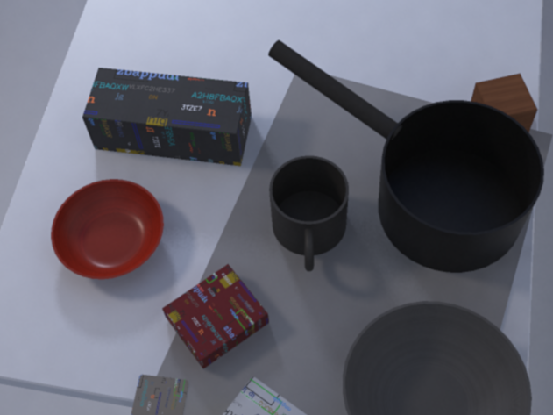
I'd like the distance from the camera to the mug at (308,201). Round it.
1.00 meters.

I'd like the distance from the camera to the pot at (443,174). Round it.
1.02 meters.

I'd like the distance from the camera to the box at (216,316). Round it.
0.91 meters.

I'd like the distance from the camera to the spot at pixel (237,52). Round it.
1.13 meters.

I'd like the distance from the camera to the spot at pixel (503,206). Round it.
0.99 meters.

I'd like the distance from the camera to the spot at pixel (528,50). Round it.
1.11 meters.

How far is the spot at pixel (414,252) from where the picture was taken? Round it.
0.95 meters.

